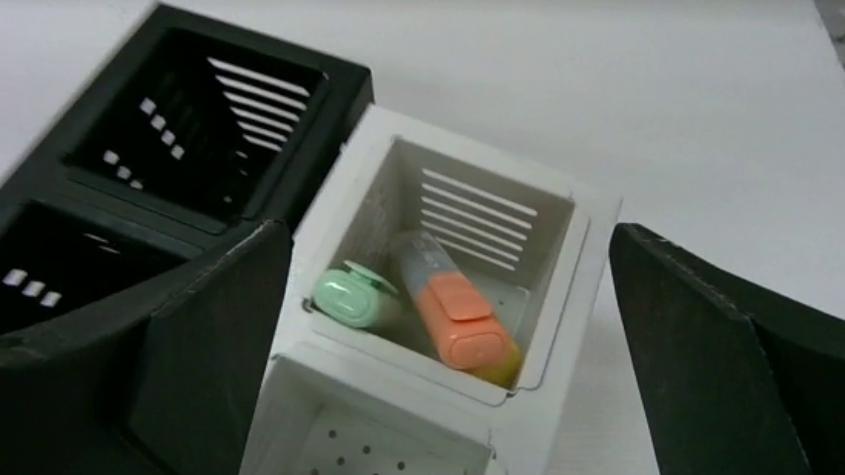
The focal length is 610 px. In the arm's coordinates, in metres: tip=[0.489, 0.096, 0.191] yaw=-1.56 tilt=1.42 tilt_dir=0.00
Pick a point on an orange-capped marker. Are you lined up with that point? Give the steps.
Orange-capped marker: at (460, 315)
Where the gripper would land if lowered vertically: (438, 311)
Error right in the image ≈ 0.006 m
Error up in the image ≈ -0.003 m
Image right, in the arm's axes = (cos(yaw), sin(yaw)) = (cos(-1.56), sin(-1.56)) = (0.011, -1.000)
Image up, in the arm's axes = (-sin(yaw), cos(yaw)) = (1.000, 0.011)
Move = error right × image right + error up × image up = 0.006 × (0.011, -1.000) + (-0.003) × (1.000, 0.011) = (-0.003, -0.006) m
Goal = tip + move = (0.489, 0.096) + (-0.003, -0.006) = (0.486, 0.090) m
Length of the move = √((-0.003)² + (-0.006)²) = 0.007 m
Lined up (within 0.02 m)? 0.007 < 0.02, so yes
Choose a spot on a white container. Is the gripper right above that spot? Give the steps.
White container: at (575, 231)
Where the gripper would land if lowered vertically: (438, 311)
Error right in the image ≈ 0.048 m
Error up in the image ≈ 0.030 m
Image right, in the arm's axes = (cos(yaw), sin(yaw)) = (cos(-1.56), sin(-1.56)) = (0.011, -1.000)
Image up, in the arm's axes = (-sin(yaw), cos(yaw)) = (1.000, 0.011)
Move = error right × image right + error up × image up = 0.048 × (0.011, -1.000) + 0.030 × (1.000, 0.011) = (0.031, -0.048) m
Goal = tip + move = (0.489, 0.096) + (0.031, -0.048) = (0.520, 0.048) m
Length of the move = √(0.031² + (-0.048)²) = 0.057 m
Lined up (within 0.02 m)? 0.057 ≥ 0.02, so no
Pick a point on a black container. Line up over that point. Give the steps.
Black container: at (192, 123)
Where the gripper would land if lowered vertically: (438, 311)
Error right in the image ≈ -0.121 m
Error up in the image ≈ 0.108 m
Image right, in the arm's axes = (cos(yaw), sin(yaw)) = (cos(-1.56), sin(-1.56)) = (0.011, -1.000)
Image up, in the arm's axes = (-sin(yaw), cos(yaw)) = (1.000, 0.011)
Move = error right × image right + error up × image up = -0.121 × (0.011, -1.000) + 0.108 × (1.000, 0.011) = (0.107, 0.122) m
Goal = tip + move = (0.489, 0.096) + (0.107, 0.122) = (0.596, 0.218) m
Length of the move = √(0.107² + 0.122²) = 0.162 m
Lined up before the move (within 0.02 m)? 0.162 ≥ 0.02, so no
